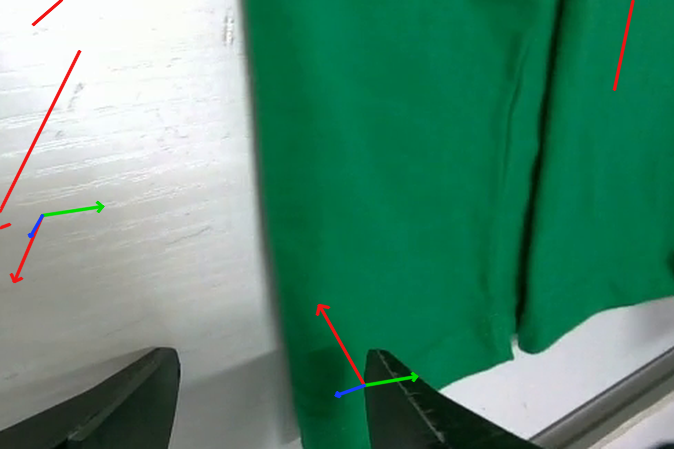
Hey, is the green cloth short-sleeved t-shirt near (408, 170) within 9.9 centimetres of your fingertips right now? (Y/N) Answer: Y
